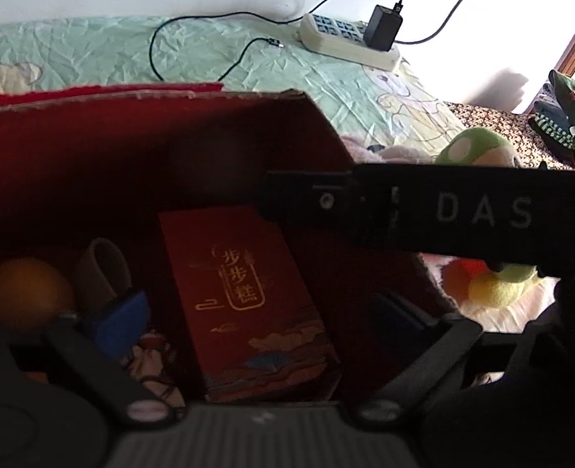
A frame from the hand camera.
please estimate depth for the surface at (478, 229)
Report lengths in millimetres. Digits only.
72
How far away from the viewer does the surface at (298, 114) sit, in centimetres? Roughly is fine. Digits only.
23
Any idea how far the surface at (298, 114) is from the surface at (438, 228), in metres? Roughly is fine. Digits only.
0.17
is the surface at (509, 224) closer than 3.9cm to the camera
Nope.
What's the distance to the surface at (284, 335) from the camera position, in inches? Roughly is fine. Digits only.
9
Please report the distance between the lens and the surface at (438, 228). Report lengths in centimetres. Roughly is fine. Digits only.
8
